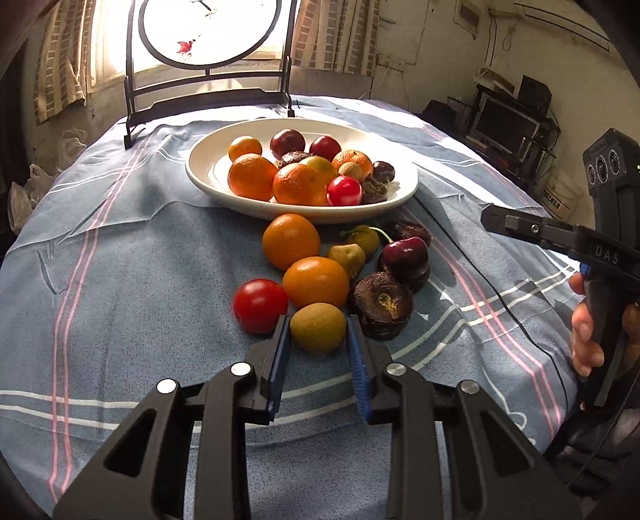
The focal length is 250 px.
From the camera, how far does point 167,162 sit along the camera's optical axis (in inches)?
10.05

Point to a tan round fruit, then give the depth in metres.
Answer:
(318,327), 0.110 metres

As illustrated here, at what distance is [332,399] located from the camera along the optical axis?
11.3cm

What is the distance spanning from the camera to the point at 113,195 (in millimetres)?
210

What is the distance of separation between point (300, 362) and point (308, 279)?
0.151 feet

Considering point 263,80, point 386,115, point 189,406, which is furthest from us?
point 263,80

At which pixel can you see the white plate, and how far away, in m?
(208,176), 0.227 m

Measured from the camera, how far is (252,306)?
0.399ft

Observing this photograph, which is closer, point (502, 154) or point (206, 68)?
point (206, 68)

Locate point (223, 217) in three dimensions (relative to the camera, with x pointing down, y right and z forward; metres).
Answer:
(-0.038, -0.078, 0.193)

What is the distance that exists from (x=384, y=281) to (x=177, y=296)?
0.133 meters

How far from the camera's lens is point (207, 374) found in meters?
0.112

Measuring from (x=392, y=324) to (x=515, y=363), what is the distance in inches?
4.26

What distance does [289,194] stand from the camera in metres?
0.171

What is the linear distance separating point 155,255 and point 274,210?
4.01 inches

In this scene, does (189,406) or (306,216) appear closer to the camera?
(189,406)

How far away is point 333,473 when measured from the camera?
8.1 centimetres

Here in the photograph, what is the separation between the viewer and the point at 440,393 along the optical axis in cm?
7.0

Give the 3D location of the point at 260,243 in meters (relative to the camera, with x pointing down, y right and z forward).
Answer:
(-0.014, -0.044, 0.184)
